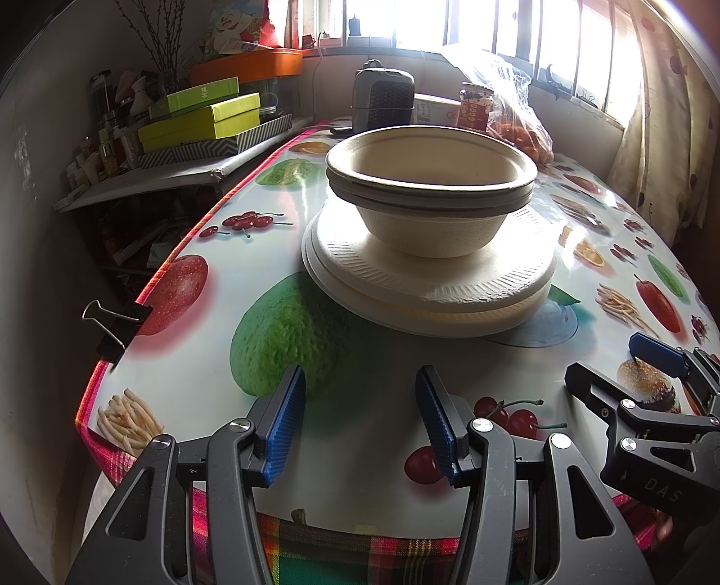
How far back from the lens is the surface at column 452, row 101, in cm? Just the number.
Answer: 41.8
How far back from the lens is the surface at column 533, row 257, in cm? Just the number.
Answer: 14.7
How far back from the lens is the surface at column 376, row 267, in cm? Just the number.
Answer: 15.8
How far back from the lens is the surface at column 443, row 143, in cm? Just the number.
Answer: 18.7
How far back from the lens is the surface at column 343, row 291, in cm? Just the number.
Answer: 14.7
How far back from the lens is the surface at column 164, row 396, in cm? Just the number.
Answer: 11.5
